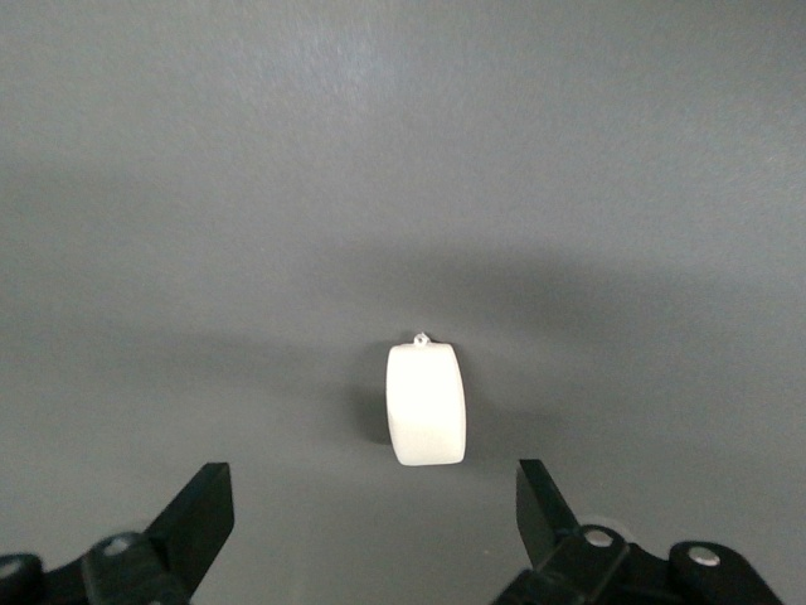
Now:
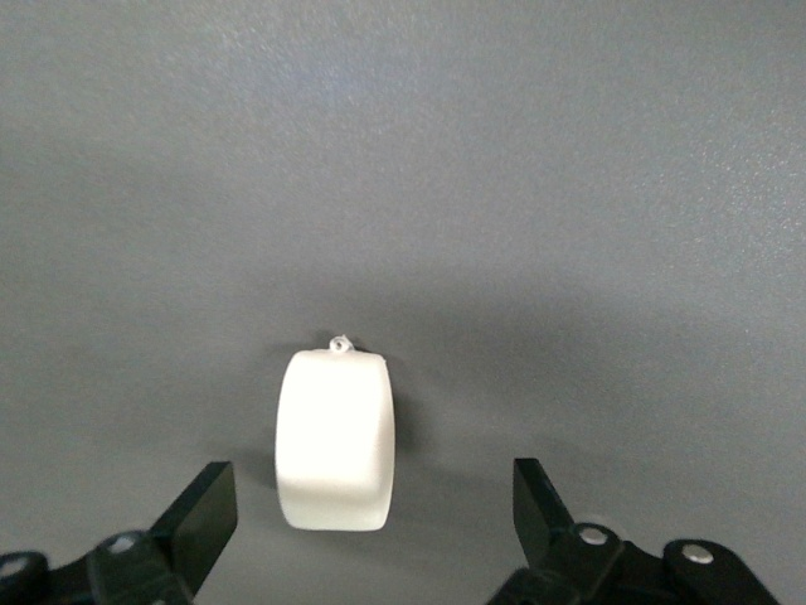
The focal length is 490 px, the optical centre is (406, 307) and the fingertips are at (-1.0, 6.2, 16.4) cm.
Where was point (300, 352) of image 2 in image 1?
[393, 347]
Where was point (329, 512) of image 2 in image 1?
[425, 456]
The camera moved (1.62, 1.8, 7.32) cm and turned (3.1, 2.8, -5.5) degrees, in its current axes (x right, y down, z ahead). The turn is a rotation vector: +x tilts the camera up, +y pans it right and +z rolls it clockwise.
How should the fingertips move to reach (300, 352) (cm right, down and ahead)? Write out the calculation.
In image 1: (393, 347)
Lens distortion: small
Without the rotation = (393, 347) rotated by (-3.1, -2.8, 5.5) degrees = (364, 371)
Shift in x = 364 − 300 = 64 px
Pixels from centre = 364 − 406 = -42 px
Depth = (focal length × move right − pixels from centre × move ahead) / shift = (490 × 1.62 − (-42) × 7.32) / 64 = (793.8 − (-307.44)) / 64 = 1101.24 / 64 = 17.2 cm
Right of the camera = (x − centre x) × depth / focal length = (300 − 406) × 17.2 / 490 = -3.7 cm
Down from the camera = (y − centre y) × depth / focal length = (352 − 307) × 17.2 / 490 = 1.6 cm
Offset = (right, down, depth) − fingertips = (-3.7, 1.6, 17.2) − (-1.0, 6.2, 16.4) = (-2.7, -4.6, 0.8) cm
Between the fingers? no
